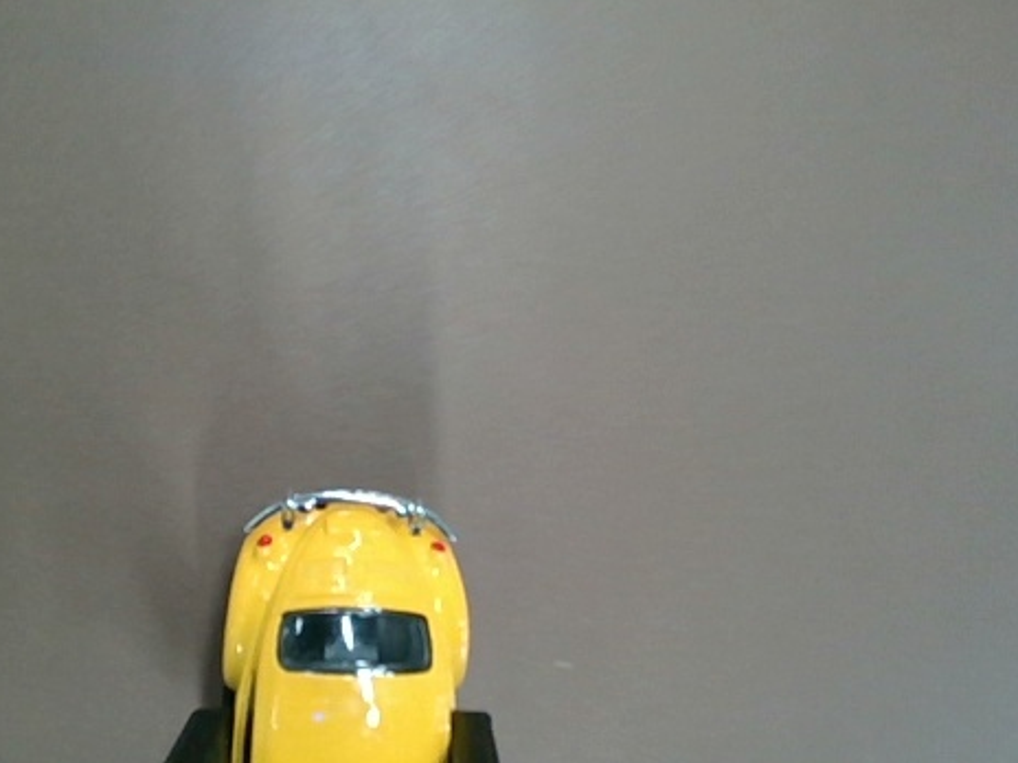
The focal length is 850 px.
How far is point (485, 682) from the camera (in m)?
0.195
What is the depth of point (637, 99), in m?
0.196
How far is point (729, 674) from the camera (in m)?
0.206
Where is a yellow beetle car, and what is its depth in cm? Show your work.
Position in the image: (347, 604)
Opposite edges: (233, 729), (448, 740)
Size in pixels = √((448 − 233)² + (740 − 729)²) = 215 px
Real size ≈ 3.8 cm
Distance = focal length × real size / size in pixels = 850 × 3.8 / 215 = 15.0 cm
